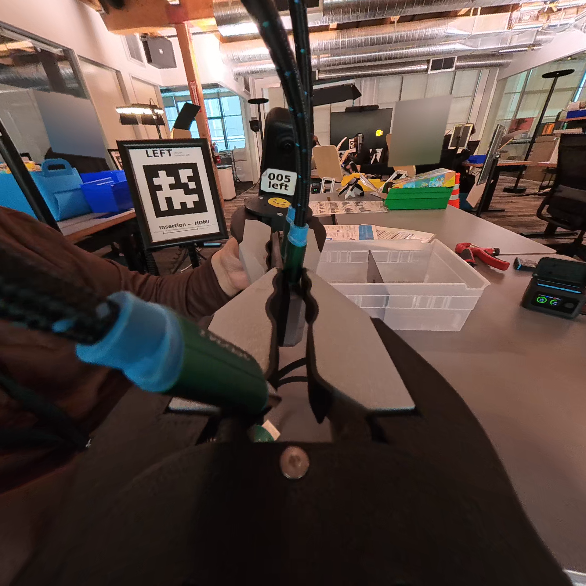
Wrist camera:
Taking depth into account, the surface at (x=392, y=316) and the surface at (x=550, y=531) are 28 centimeters apart.
The depth at the surface at (x=131, y=83) is 448 centimeters.
Of the two, the surface at (x=550, y=531) and the surface at (x=392, y=316), the farther is the surface at (x=392, y=316).
Between the surface at (x=458, y=169) and the surface at (x=373, y=340), the object deeper in the scene is the surface at (x=458, y=169).
In camera coordinates, the surface at (x=19, y=61) has a depth of 307 centimeters.
Between the surface at (x=382, y=231) and the surface at (x=458, y=169), the distance is 397 centimeters.
The surface at (x=382, y=231) lies at roughly 93 centimeters from the camera.
